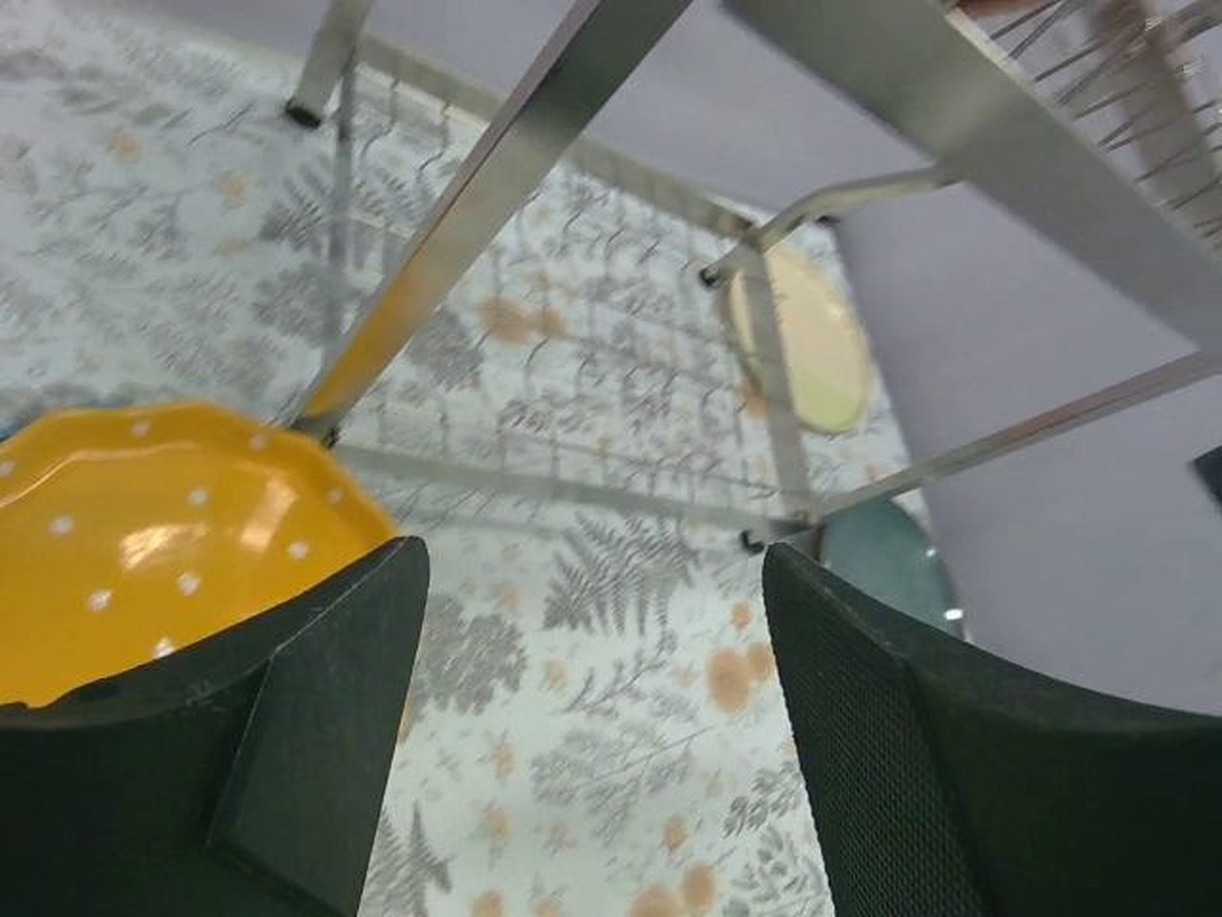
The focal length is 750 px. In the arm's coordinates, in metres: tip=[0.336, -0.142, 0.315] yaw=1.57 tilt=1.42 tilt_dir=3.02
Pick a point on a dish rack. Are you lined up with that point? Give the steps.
Dish rack: at (1096, 172)
Spot straight below the gripper: (221, 739)
Error right in the picture ≈ 0.136 m
Error up in the picture ≈ 0.135 m
Picture right, in the arm's axes = (cos(yaw), sin(yaw)) = (cos(1.57), sin(1.57)) = (0.001, 1.000)
Picture up, in the arm's axes = (-sin(yaw), cos(yaw)) = (-1.000, 0.001)
Move = error right · picture right + error up · picture up = 0.136 · (0.001, 1.000) + 0.135 · (-1.000, 0.001) = (-0.135, 0.136) m
Goal = tip + move = (0.336, -0.142) + (-0.135, 0.136) = (0.201, -0.006) m
Distance to move = √((-0.135)² + 0.136²) = 0.192 m
Lined up (within 0.02 m)? 0.192 ≥ 0.02, so no
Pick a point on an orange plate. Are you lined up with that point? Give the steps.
Orange plate: at (159, 524)
Spot straight below the gripper: (221, 739)
Error right in the picture ≈ -0.058 m
Error up in the picture ≈ 0.072 m
Picture right, in the arm's axes = (cos(yaw), sin(yaw)) = (cos(1.57), sin(1.57)) = (0.001, 1.000)
Picture up, in the arm's axes = (-sin(yaw), cos(yaw)) = (-1.000, 0.001)
Move = error right · picture right + error up · picture up = -0.058 · (0.001, 1.000) + 0.072 · (-1.000, 0.001) = (-0.072, -0.058) m
Goal = tip + move = (0.336, -0.142) + (-0.072, -0.058) = (0.264, -0.200) m
Distance to move = √((-0.072)² + (-0.058)²) = 0.092 m
Lined up (within 0.02 m)? 0.092 ≥ 0.02, so no
